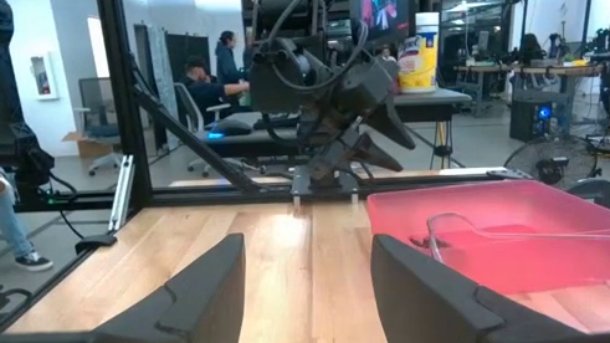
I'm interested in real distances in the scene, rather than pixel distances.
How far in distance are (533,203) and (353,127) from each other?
0.32 metres

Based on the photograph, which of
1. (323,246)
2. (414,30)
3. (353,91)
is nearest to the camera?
(353,91)

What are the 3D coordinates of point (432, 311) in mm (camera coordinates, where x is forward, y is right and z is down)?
(75, 23, 26)

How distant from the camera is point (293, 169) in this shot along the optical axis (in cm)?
90.7

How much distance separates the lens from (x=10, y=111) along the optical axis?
726mm

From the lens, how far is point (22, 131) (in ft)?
2.45

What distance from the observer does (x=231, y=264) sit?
8.3 centimetres

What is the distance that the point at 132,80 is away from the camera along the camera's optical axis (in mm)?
715

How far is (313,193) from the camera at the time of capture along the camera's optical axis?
758 millimetres

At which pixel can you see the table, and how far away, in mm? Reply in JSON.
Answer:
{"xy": [178, 240], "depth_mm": 622}

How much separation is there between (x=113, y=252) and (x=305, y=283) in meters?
0.31

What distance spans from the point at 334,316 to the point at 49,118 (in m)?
5.13

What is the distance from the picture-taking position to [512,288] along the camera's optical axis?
44.2cm

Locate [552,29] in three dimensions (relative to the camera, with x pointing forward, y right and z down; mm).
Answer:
(4799, 2797, -1614)

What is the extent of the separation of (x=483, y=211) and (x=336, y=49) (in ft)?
1.10

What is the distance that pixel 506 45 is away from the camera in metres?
5.08

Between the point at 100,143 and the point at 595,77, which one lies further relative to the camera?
the point at 100,143

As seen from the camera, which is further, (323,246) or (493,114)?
(493,114)
